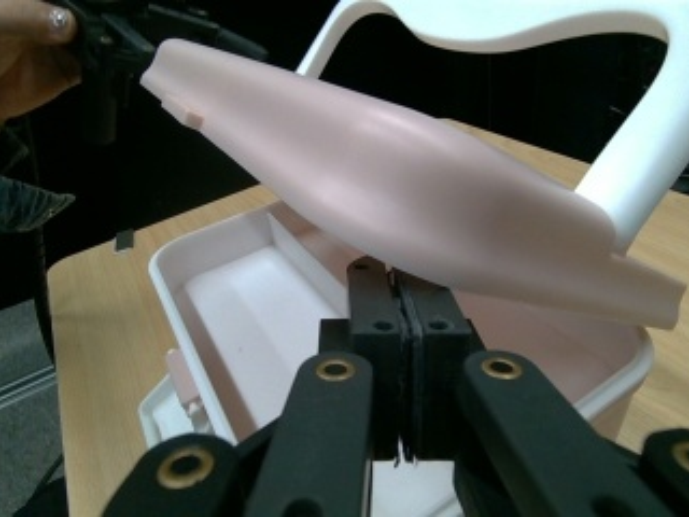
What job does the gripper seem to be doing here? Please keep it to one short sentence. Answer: It seems to be opening or closing the lid of a plastic box.
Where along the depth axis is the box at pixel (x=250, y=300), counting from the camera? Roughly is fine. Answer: Approximately 265 mm.
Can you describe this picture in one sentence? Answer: A black gripper reaches toward a pale pink and white plastic box on a wooden table, with its handled lid tilted up and a person's hand visible at the upper left.
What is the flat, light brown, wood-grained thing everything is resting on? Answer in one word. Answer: Table
